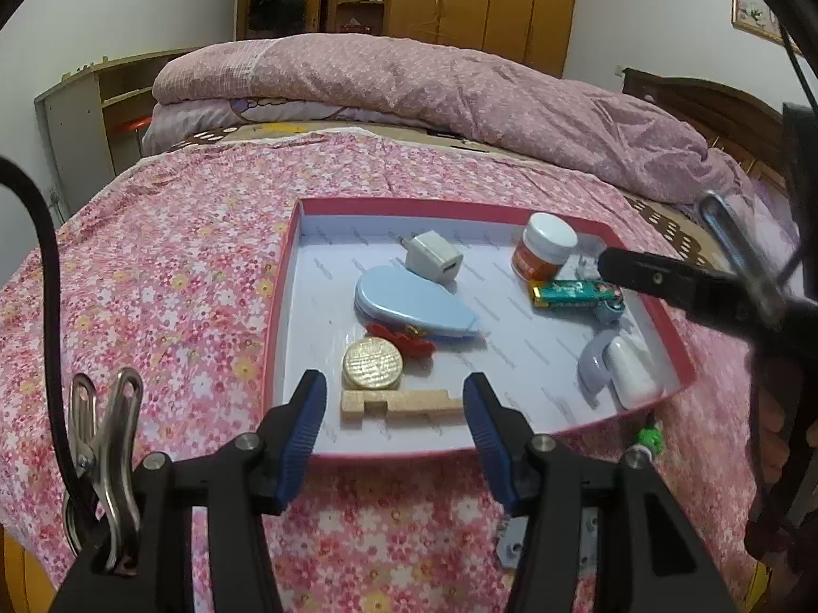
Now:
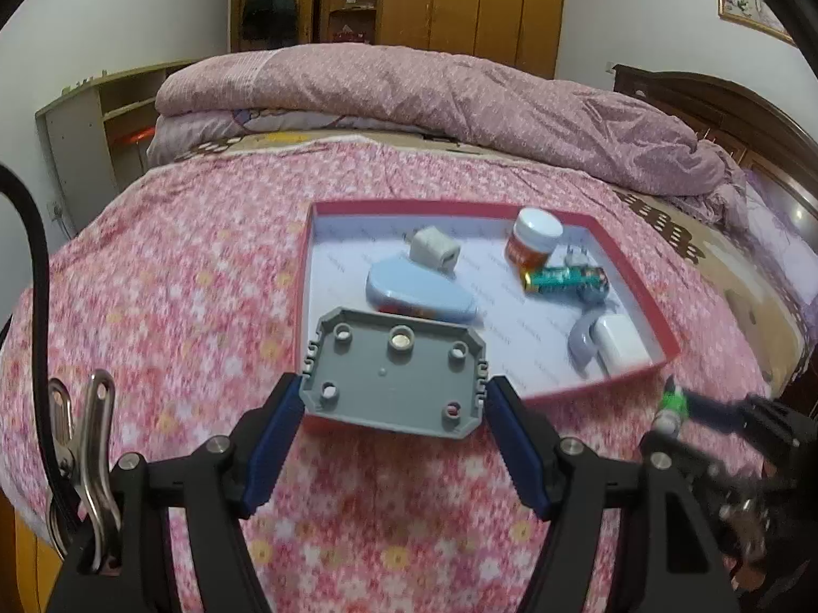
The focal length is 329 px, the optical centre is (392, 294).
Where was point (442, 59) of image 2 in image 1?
[450, 53]
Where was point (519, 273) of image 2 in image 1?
[527, 285]
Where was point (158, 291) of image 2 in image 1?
[132, 293]
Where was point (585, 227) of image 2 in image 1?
[598, 236]
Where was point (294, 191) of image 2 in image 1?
[285, 184]
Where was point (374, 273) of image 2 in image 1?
[364, 282]
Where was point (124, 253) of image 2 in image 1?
[103, 249]
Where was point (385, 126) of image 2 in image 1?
[388, 119]
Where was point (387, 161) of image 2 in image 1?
[387, 155]
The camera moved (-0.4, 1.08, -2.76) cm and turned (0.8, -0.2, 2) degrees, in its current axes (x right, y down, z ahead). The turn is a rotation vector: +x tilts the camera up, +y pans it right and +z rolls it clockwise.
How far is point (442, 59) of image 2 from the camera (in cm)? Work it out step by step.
Same point in image 1: (450, 53)
Lens distortion: too large to triangulate
Estimated depth ≈ 66.7 cm
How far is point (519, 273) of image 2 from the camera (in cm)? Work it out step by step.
Same point in image 1: (527, 285)
Lens distortion: too large to triangulate
Estimated depth ≈ 25.9 cm
